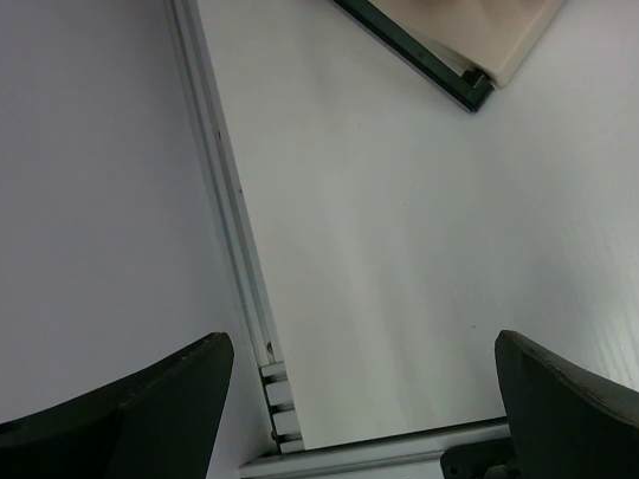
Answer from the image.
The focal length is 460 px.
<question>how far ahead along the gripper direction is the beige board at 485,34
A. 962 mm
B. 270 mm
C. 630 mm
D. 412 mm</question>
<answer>B</answer>
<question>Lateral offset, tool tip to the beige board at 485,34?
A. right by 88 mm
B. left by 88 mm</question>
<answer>A</answer>
